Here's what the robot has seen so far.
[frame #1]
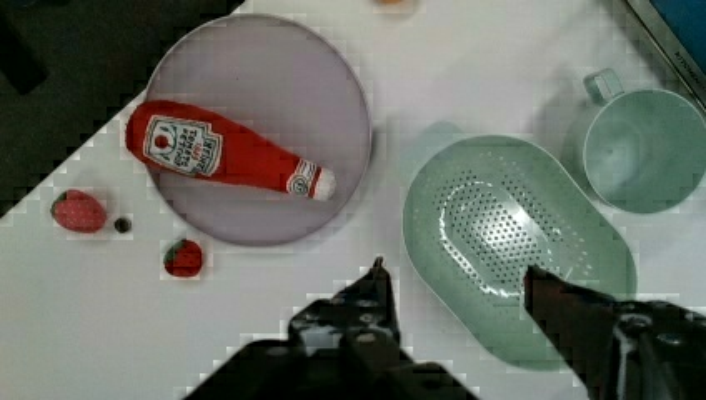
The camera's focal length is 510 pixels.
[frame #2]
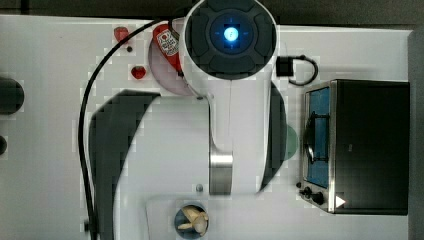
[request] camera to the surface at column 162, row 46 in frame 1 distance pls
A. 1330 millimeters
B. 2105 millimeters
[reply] A.
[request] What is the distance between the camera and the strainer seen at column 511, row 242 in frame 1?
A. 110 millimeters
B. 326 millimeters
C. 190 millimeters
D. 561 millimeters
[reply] D.
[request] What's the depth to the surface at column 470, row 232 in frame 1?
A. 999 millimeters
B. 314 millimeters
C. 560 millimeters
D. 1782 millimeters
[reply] C.
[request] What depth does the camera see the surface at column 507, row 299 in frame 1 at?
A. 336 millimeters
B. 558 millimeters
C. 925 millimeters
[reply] B.
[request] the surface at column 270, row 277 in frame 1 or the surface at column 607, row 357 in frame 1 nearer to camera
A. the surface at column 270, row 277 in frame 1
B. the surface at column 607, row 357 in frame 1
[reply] B.
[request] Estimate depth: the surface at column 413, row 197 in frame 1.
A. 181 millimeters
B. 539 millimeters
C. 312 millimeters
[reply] B.
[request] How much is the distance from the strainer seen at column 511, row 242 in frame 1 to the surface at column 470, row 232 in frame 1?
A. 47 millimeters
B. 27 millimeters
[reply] A.
